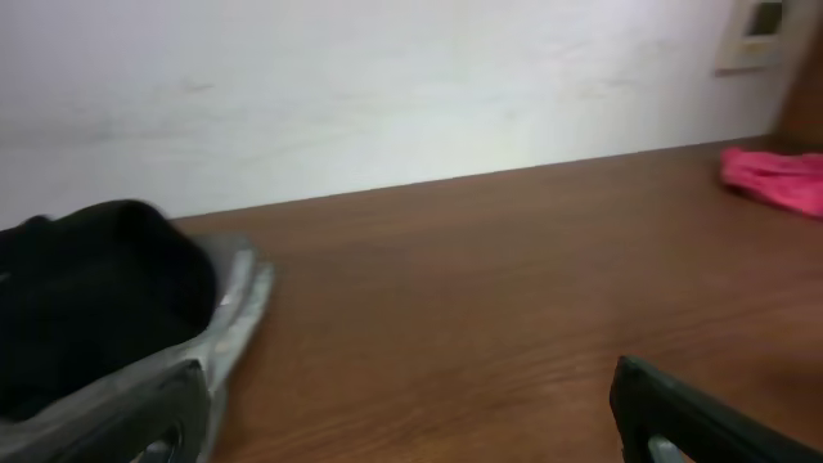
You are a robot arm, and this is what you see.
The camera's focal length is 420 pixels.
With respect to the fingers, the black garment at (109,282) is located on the left.
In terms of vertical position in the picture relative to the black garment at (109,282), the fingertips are further down.
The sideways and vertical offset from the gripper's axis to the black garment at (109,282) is 0.228 m left and 0.099 m down.
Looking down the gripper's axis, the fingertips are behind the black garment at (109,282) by 0.192 m.
